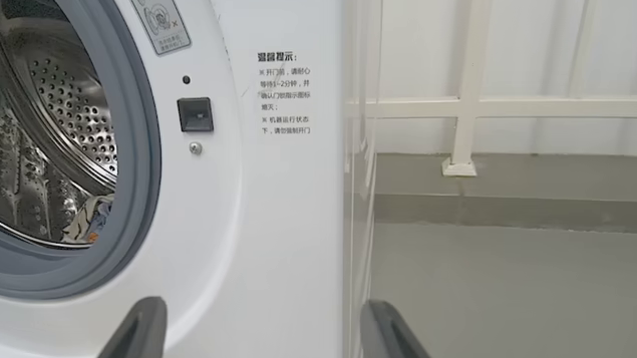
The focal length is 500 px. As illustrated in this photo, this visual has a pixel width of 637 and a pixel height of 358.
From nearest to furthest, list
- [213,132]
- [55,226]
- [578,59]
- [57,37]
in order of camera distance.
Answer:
[213,132] → [55,226] → [57,37] → [578,59]

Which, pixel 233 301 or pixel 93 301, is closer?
pixel 233 301

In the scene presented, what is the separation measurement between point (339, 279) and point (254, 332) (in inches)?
3.29

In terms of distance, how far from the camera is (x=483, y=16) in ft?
3.315

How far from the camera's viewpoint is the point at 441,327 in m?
0.789

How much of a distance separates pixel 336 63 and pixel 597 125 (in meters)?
1.076

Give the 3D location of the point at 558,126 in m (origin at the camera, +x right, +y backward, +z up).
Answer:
(0.528, -1.181, 0.110)

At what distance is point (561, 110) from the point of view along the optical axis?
108.4cm

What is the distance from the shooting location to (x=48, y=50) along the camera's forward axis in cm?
62.8

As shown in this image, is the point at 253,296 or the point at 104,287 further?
the point at 104,287

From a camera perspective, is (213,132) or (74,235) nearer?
(213,132)

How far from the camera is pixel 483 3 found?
3.280 feet

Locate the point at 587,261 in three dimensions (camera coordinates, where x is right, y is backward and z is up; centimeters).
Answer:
(48.8, -95.0, -15.4)

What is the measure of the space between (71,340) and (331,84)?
0.345 metres

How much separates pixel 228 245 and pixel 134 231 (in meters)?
0.081

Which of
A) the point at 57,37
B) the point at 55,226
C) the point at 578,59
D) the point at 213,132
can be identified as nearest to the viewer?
the point at 213,132

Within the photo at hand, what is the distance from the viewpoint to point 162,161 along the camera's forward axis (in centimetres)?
33.5

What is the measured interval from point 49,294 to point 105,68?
0.738 feet

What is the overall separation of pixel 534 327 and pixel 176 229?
646mm

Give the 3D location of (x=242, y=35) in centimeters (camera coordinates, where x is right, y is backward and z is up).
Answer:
(-4.2, -27.4, 7.8)

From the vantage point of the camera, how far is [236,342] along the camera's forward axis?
0.366 m

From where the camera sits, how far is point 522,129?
119.2 centimetres

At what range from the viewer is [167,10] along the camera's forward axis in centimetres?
29.1
